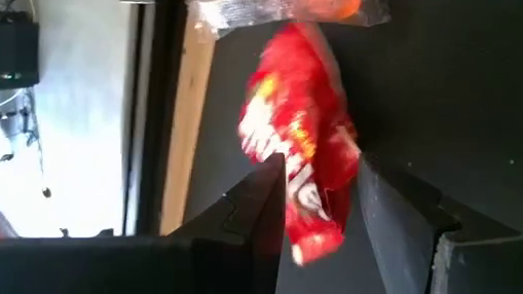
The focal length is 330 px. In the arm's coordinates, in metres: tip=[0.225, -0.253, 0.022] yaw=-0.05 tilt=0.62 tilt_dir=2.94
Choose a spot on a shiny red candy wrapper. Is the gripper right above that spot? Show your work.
Shiny red candy wrapper: at (304, 155)
Spot straight below the gripper: (330, 163)
Gap right in the image ≈ -0.007 m
Gap up in the image ≈ 0.004 m
Image right, in the arm's axes = (cos(yaw), sin(yaw)) = (cos(-0.05), sin(-0.05)) = (0.999, -0.050)
Image up, in the arm's axes = (-sin(yaw), cos(yaw)) = (0.050, 0.999)
Move = gap right × image right + gap up × image up = -0.007 × (0.999, -0.050) + 0.004 × (0.050, 0.999) = (-0.007, 0.004) m
New position = tip + move = (0.225, -0.253) + (-0.007, 0.004) = (0.218, -0.249) m
Length of the move = √((-0.007)² + 0.004²) = 0.008 m
Lined up (within 0.02 m)? 0.008 < 0.02, so yes
